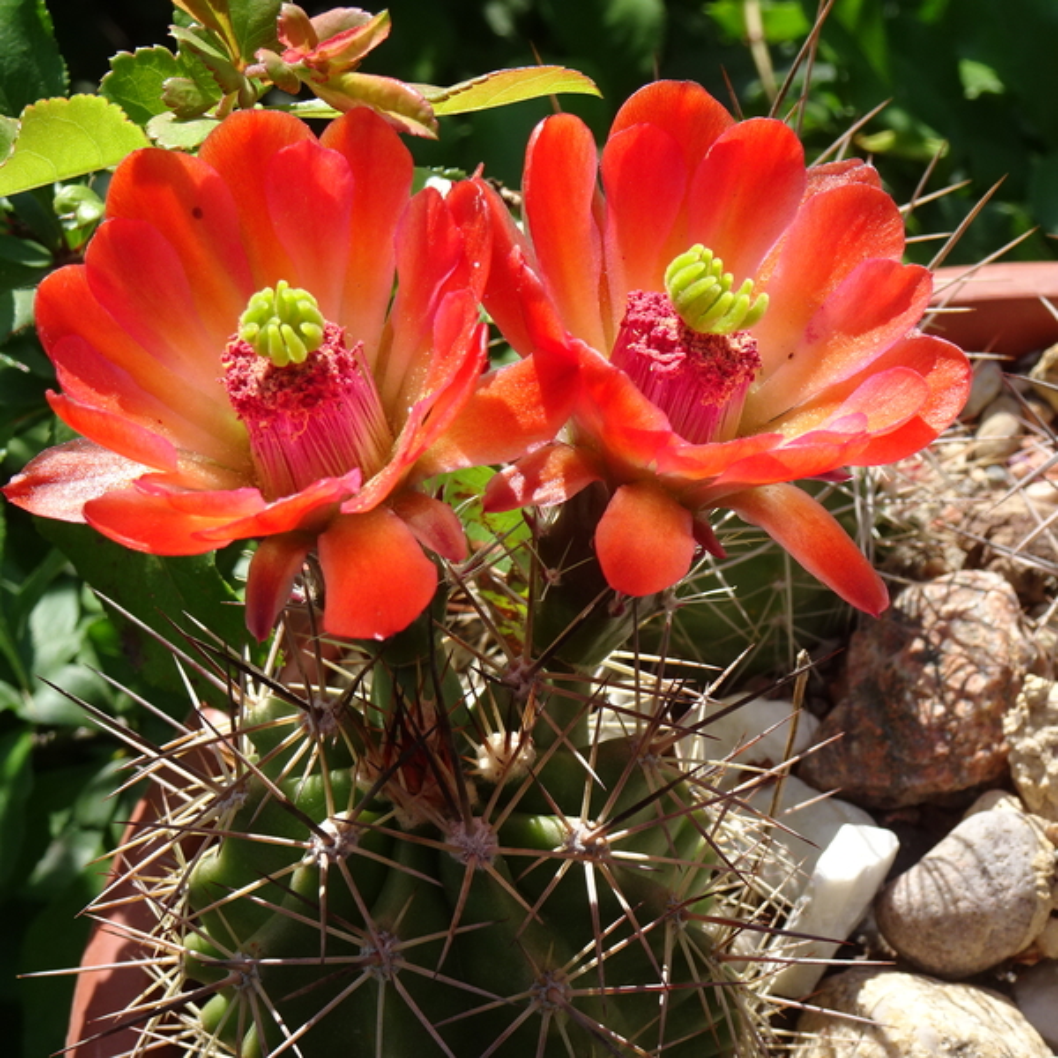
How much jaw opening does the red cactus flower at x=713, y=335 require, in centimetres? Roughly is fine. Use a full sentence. The true width of the red cactus flower at x=713, y=335 is 5 cm.
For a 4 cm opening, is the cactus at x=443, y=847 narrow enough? No.
